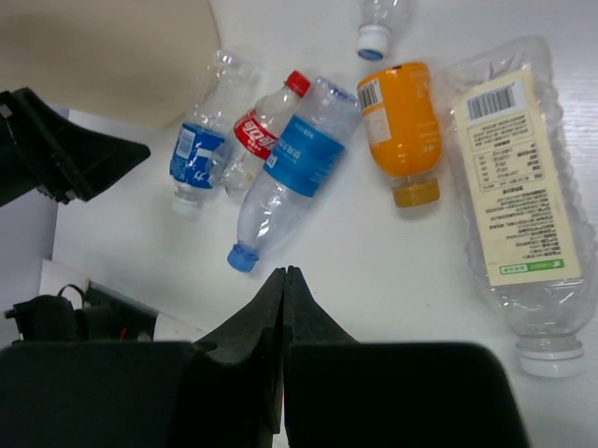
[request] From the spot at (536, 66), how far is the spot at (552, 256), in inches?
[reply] Approx. 4.8 inches.
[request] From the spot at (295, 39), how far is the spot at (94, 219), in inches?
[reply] Approx. 19.1 inches.
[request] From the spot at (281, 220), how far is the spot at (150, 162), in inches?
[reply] Approx. 11.9 inches.
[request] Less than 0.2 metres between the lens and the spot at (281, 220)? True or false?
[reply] False.
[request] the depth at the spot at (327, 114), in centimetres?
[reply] Approx. 35.2 centimetres.
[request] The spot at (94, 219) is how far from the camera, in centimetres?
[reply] Approx. 66.9 centimetres.
